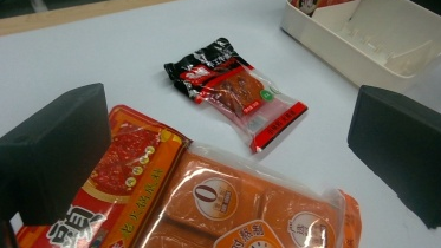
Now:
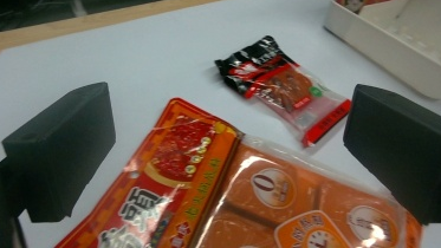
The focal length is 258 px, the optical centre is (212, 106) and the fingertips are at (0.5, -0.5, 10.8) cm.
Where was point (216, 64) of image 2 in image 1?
[166, 68]
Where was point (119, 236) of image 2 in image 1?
out of view
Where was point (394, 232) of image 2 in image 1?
[331, 236]
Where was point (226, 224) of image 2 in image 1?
[163, 241]
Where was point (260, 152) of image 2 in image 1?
[205, 161]
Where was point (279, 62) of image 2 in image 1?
[233, 64]
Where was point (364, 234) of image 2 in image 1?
[302, 241]
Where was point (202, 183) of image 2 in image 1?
[142, 197]
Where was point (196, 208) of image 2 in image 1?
[133, 224]
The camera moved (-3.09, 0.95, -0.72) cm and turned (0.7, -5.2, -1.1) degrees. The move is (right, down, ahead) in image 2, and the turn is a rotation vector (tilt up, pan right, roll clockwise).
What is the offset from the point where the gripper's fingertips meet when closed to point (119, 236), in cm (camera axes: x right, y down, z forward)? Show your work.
Same point in image 1: out of view, so can't triangulate
Depth ≈ 19.0 cm
Right of the camera = (x − centre x) × depth / focal length = (119 − 212) × 19.0 / 258 = -6.8 cm
Down from the camera = (y − centre y) × depth / focal length = (236 − 106) × 19.0 / 258 = 9.6 cm
Offset = (right, down, depth) − fingertips = (-6.8, 9.6, 19.0) − (0.5, -0.5, 10.8) = (-7.3, 10.1, 8.2) cm
If I closed now, would that point be between the fingertips? no
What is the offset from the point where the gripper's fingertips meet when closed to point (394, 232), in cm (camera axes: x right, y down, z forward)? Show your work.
Same point in image 1: (331, 236)
Lens distortion: small
Without the rotation = (331, 236) rotated by (-0.7, 5.2, 1.1) degrees = (359, 249)
Shift in x = 359 − 394 = -35 px
Pixels from centre = 359 − 212 = 147 px
Depth = (focal length × move right − pixels from centre × move ahead) / shift = (258 × (-3.09) − 147 × (-0.72)) / (-35) = (-797.22 − (-105.84)) / (-35) = -691.38 / (-35) = 19.8 cm
Right of the camera ≈ 14.2 cm
Down from the camera ≈ 9.7 cm
Offset = (right, down, depth) − fingertips = (14.2, 9.7, 19.8) − (0.5, -0.5, 10.8) = (13.7, 10.2, 9.0) cm
If I closed now, would that point be between the fingertips? no
